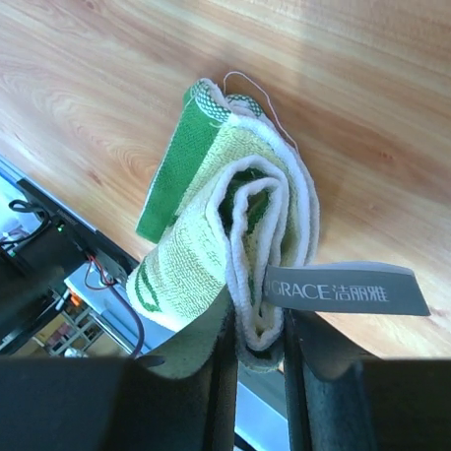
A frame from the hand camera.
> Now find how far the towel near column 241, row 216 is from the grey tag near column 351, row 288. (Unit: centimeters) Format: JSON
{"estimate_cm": 4}
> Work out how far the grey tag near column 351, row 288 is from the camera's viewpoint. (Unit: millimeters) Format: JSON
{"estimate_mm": 110}
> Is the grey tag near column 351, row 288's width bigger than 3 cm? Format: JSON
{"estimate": false}
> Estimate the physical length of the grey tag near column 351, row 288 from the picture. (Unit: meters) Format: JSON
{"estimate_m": 0.04}
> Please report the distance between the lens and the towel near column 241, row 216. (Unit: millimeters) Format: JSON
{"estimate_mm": 119}
